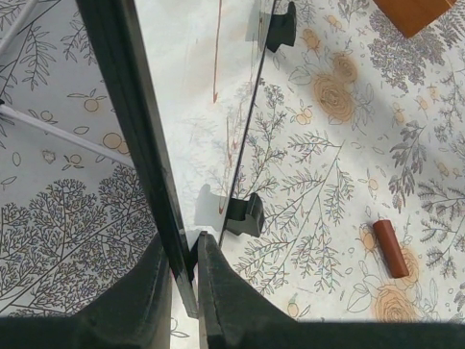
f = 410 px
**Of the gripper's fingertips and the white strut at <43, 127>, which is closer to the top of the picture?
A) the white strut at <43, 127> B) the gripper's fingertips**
A) the white strut at <43, 127>

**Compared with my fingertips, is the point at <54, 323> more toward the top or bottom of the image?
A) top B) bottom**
B) bottom

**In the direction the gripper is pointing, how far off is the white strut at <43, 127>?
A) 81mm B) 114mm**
A) 81mm

